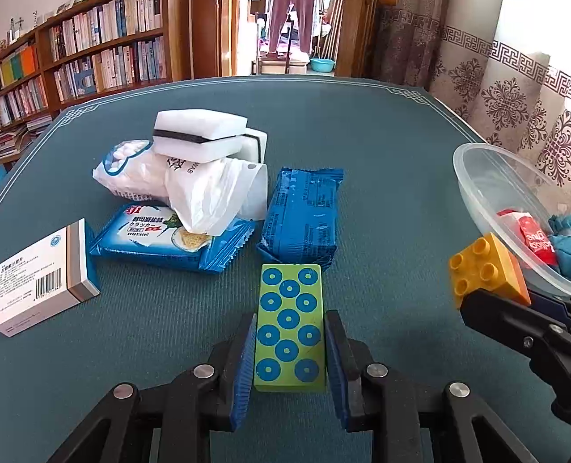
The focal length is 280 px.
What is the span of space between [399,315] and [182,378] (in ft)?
0.441

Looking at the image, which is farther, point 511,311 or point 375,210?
point 375,210

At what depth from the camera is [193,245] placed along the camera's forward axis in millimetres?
158

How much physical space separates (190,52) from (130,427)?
144.4 cm

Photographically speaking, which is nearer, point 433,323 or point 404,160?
point 433,323

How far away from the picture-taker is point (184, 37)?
0.987m

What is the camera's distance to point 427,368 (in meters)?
0.132

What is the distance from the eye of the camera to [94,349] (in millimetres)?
128

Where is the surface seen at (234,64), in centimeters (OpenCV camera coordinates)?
(-45.2, -148.0, 209.0)

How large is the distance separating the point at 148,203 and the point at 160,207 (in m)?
0.013

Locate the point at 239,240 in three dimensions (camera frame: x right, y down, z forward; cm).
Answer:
(-3.0, 0.6, 18.0)

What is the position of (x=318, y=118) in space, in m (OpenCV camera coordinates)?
(0.041, -0.146, 0.334)

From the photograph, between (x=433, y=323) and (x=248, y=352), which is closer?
(x=248, y=352)

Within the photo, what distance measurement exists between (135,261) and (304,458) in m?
0.164

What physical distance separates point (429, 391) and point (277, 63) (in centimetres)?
332.7

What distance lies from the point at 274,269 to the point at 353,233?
0.091m

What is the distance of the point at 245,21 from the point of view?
7.022 feet

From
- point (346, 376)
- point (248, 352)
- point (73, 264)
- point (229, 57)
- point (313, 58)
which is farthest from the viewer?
point (313, 58)

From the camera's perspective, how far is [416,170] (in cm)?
27.1

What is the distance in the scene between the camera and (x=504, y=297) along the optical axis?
89 millimetres

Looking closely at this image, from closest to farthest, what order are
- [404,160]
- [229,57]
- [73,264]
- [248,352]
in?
[248,352]
[73,264]
[404,160]
[229,57]

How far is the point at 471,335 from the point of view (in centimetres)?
14.5

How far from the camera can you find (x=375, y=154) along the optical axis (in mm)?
285
